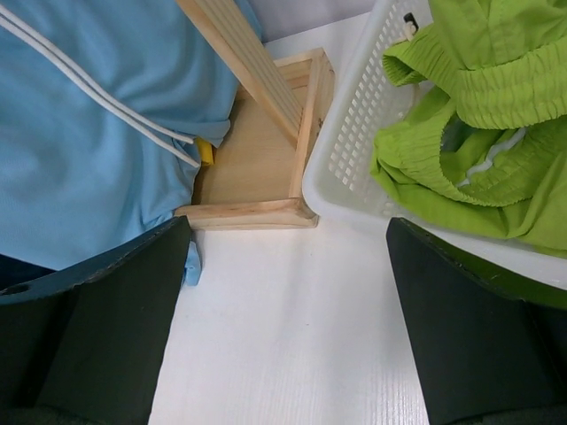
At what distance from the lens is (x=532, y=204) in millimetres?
237

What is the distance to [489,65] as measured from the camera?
0.680 ft

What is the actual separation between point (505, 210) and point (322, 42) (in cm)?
38.2

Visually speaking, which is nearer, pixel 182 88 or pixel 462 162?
pixel 462 162

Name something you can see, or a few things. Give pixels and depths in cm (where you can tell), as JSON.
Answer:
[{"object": "basket", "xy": [354, 133], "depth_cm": 34.7}, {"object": "small blue clip", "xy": [192, 262]}, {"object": "light blue shorts", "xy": [89, 116], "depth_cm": 35.1}]

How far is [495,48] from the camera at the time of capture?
0.194 m

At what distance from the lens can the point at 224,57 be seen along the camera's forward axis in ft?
1.021

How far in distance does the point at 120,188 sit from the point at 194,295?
0.156m

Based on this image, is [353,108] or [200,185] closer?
[353,108]

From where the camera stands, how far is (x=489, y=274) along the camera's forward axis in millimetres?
85

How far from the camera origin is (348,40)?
500 millimetres

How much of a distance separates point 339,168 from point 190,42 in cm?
24.3

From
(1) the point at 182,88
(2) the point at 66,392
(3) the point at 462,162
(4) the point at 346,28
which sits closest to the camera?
(2) the point at 66,392

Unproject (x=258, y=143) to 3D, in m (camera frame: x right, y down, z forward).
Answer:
(-0.041, -0.100, 0.488)

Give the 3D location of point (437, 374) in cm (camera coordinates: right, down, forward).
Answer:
(4.6, 4.9, 10.5)

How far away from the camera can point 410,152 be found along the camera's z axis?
0.969 ft

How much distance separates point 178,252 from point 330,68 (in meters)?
0.404

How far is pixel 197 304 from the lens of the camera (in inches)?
16.74
